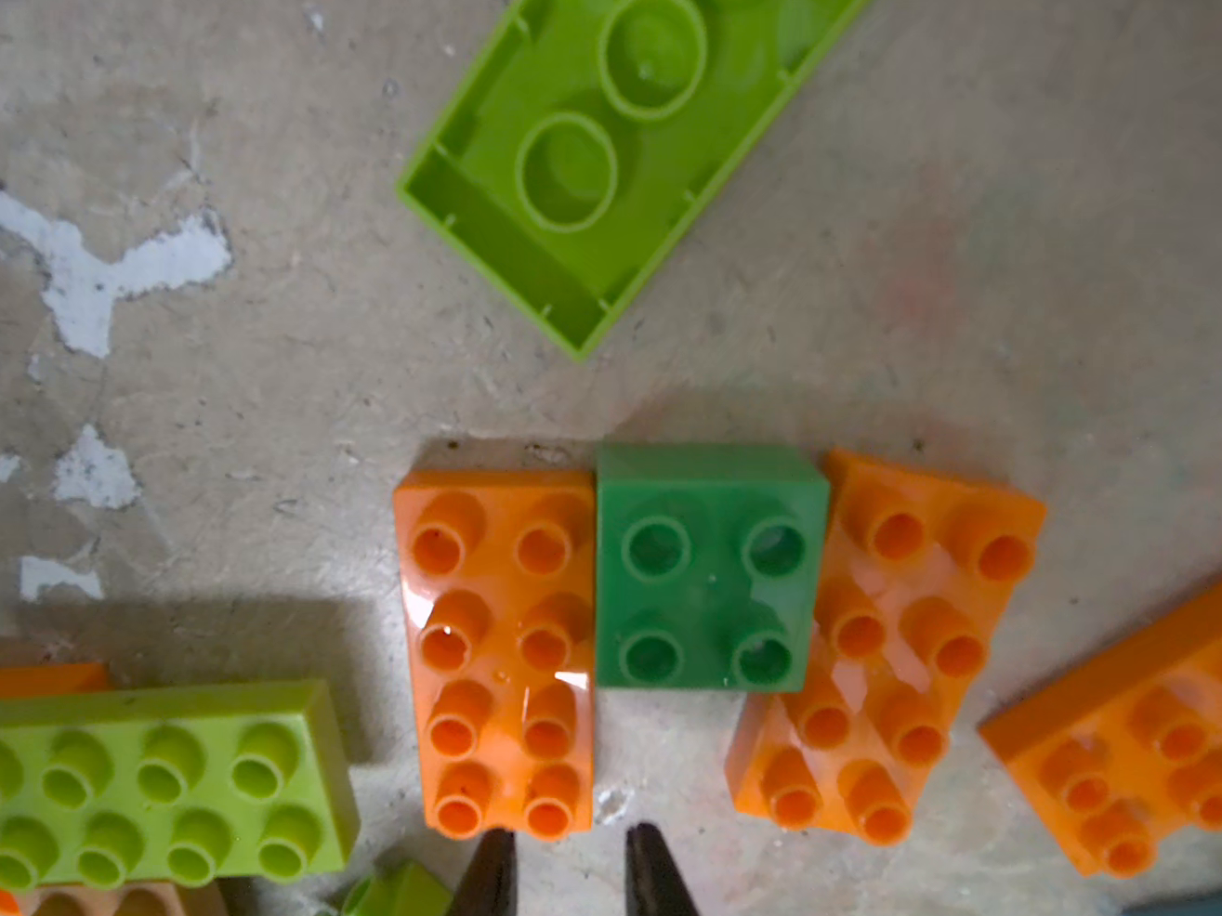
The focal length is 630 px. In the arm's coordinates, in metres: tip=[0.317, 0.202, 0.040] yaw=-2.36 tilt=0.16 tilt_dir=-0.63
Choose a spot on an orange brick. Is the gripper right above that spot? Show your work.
Orange brick: at (502, 650)
Where the gripper would land: (571, 780)
Offset right in the image ≈ -0.012 m
Offset up in the image ≈ 0.023 m
Image right, in the arm's axes = (cos(yaw), sin(yaw)) = (cos(-2.36), sin(-2.36)) = (-0.710, -0.704)
Image up, in the arm's axes = (-sin(yaw), cos(yaw)) = (0.704, -0.710)
Move = offset right · image right + offset up · image up = -0.012 · (-0.710, -0.704) + 0.023 · (0.704, -0.710) = (0.025, -0.008) m
Goal = tip + move = (0.317, 0.202) + (0.025, -0.008) = (0.342, 0.194) m
Length of the move = √(0.025² + (-0.008)²) = 0.026 m
Lined up (within 0.02 m)? 0.026 ≥ 0.02, so no
